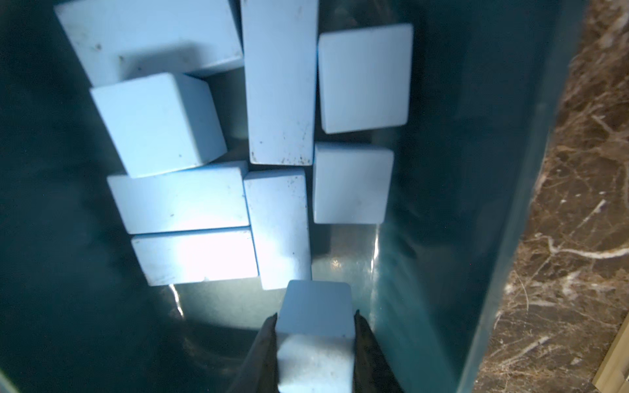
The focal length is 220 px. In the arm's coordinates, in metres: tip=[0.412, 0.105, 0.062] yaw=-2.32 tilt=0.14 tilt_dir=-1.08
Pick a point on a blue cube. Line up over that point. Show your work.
Blue cube: at (315, 306)
Spot straight below the gripper: (313, 327)
Gap right in the picture: about 0.000 m
Gap up in the picture: about 0.011 m
Picture right, in the arm's axes = (cos(yaw), sin(yaw)) = (cos(-2.32), sin(-2.32)) = (-0.681, -0.732)
Picture up, in the arm's axes = (-sin(yaw), cos(yaw)) = (0.732, -0.681)
Move = gap right * picture right + gap up * picture up = 0.000 * (-0.681, -0.732) + 0.011 * (0.732, -0.681) = (0.008, -0.007) m
New position = tip + move = (0.412, 0.105) + (0.008, -0.007) = (0.420, 0.098) m
Length of the move = sqrt(0.008^2 + (-0.007)^2) = 0.011 m
Lined up before moving (within 0.02 m)? 0.011 < 0.02, so yes
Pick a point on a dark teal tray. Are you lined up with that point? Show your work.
Dark teal tray: at (476, 170)
Spot straight below the gripper: (313, 327)
Gap right in the picture: about 0.047 m
Gap up in the picture: about 0.066 m
Picture right, in the arm's axes = (cos(yaw), sin(yaw)) = (cos(-2.32), sin(-2.32)) = (-0.681, -0.732)
Picture up, in the arm's axes = (-sin(yaw), cos(yaw)) = (0.732, -0.681)
Move = gap right * picture right + gap up * picture up = 0.047 * (-0.681, -0.732) + 0.066 * (0.732, -0.681) = (0.016, -0.079) m
New position = tip + move = (0.412, 0.105) + (0.016, -0.079) = (0.428, 0.026) m
Length of the move = sqrt(0.016^2 + (-0.079)^2) = 0.081 m
Lined up (within 0.02 m)? 0.081 >= 0.02, so no
